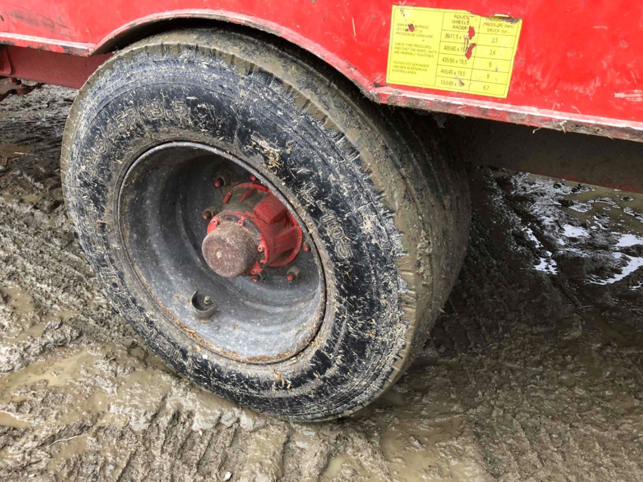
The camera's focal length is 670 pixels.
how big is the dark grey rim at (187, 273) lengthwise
approx. 1.9 ft

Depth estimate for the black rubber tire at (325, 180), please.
approx. 3.8 ft

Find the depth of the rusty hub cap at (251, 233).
approx. 4.8 ft

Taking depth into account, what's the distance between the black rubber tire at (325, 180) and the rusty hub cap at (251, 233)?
approx. 1.1 ft

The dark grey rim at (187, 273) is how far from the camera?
approx. 5.2 ft

